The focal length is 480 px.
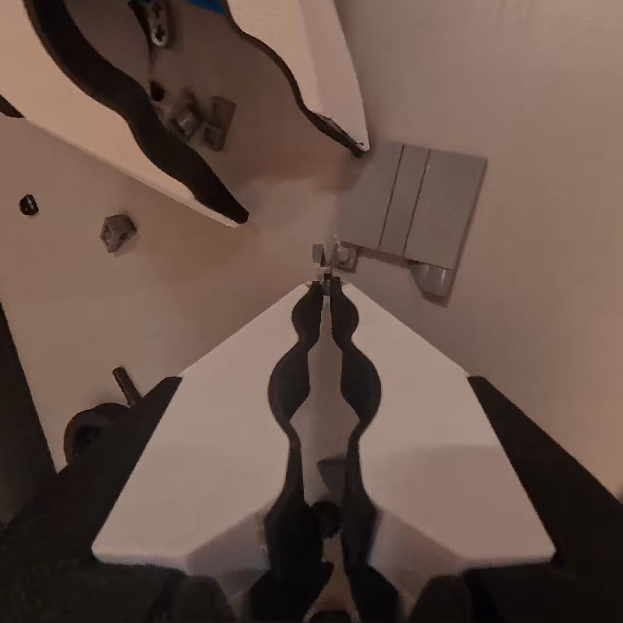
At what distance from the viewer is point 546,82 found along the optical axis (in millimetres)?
129

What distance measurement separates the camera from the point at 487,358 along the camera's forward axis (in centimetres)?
14.6

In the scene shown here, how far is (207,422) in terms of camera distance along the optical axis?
0.083 meters

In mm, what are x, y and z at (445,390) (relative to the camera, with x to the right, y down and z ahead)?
(26, 16, 90)

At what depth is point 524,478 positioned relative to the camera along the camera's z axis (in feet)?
0.236

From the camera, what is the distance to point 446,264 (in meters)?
0.147

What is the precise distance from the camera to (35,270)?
23.2cm

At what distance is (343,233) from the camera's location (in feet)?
0.529

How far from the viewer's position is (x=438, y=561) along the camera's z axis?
6.3 centimetres

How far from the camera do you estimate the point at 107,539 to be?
6.5 cm
